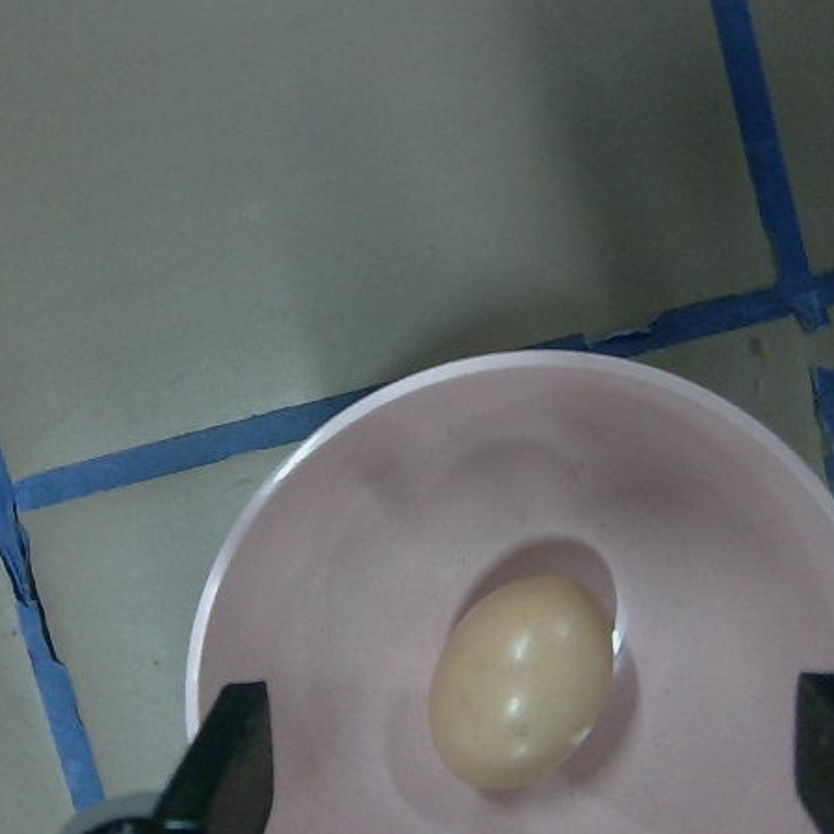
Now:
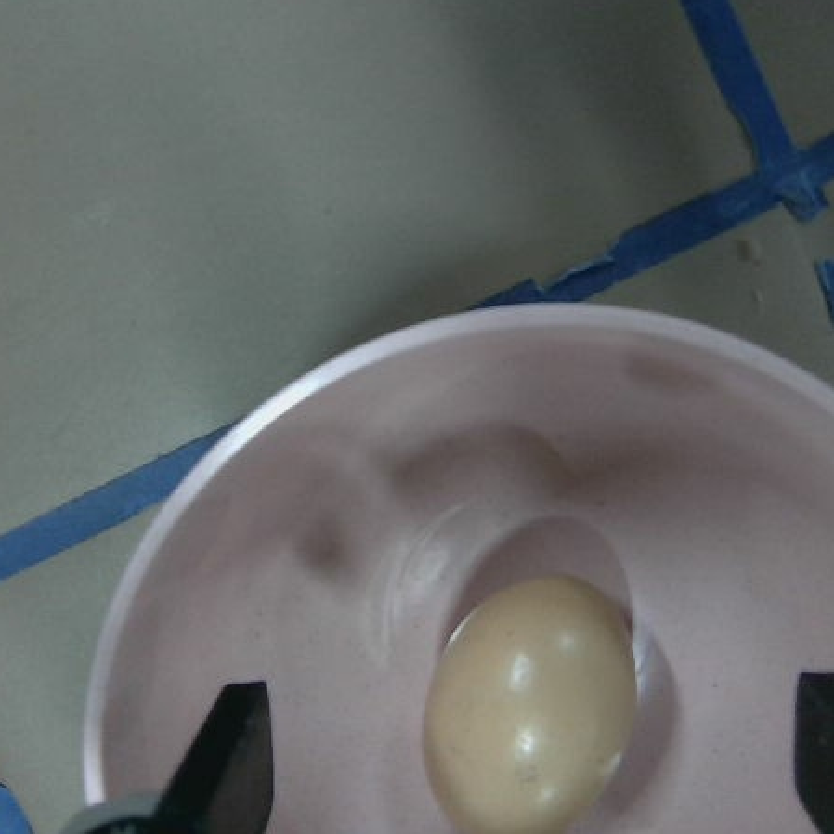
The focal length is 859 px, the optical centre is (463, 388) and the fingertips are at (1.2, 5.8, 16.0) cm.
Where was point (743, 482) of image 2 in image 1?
[723, 528]
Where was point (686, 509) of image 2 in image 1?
[672, 542]
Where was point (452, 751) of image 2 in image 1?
[461, 701]
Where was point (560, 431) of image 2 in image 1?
[583, 460]
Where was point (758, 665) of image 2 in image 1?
[706, 679]
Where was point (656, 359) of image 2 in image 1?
[675, 414]
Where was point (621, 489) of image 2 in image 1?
[622, 517]
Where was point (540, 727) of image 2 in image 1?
[533, 695]
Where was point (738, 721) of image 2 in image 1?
[683, 722]
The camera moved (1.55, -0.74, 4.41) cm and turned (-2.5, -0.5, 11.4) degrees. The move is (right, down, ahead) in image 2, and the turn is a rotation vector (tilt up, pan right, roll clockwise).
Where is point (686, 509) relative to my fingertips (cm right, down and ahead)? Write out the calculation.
In image 1: (672, 542)
Lens distortion: small
Without the rotation = (672, 542) rotated by (2.5, 0.5, -11.4) degrees = (701, 459)
Parallax in y = 459 - 509 = -50 px
Pixels from centre = 459 - 388 = 71 px
Depth = (focal length × move down - pixels from centre × move ahead) / parallax = (859 × (-0.74) - 71 × 4.41) / (-50) = (-635.66 - 313.11) / (-50) = -948.77 / (-50) = 19.0 cm
Right of the camera = (x - centre x) × depth / focal length = (686 - 463) × 19.0 / 859 = 4.9 cm
Down from the camera = (y - centre y) × depth / focal length = (509 - 388) × 19.0 / 859 = 2.7 cm
Offset = (right, down, depth) - fingertips = (4.9, 2.7, 19.0) - (1.2, 5.8, 16.0) = (3.7, -3.1, 3.0) cm
Would the fingertips close on that exact spot? no
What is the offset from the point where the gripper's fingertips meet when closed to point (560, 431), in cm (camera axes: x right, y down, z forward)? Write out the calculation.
In image 1: (583, 460)
Lens distortion: small
Without the rotation = (583, 460) rotated by (2.5, 0.5, -11.4) degrees = (598, 397)
Parallax in x = 598 - 560 = 38 px
Pixels from centre = 598 - 463 = 135 px
Depth = (focal length × move right - pixels from centre × move ahead) / parallax = (859 × 1.55 - 135 × 4.41) / 38 = (1331.45 - 595.35) / 38 = 736.1 / 38 = 19.4 cm
Right of the camera = (x - centre x) × depth / focal length = (560 - 463) × 19.4 / 859 = 2.2 cm
Down from the camera = (y - centre y) × depth / focal length = (431 - 388) × 19.4 / 859 = 1.0 cm
Offset = (right, down, depth) - fingertips = (2.2, 1.0, 19.4) - (1.2, 5.8, 16.0) = (1.0, -4.8, 3.4) cm
Would the fingertips close on that exact spot? no
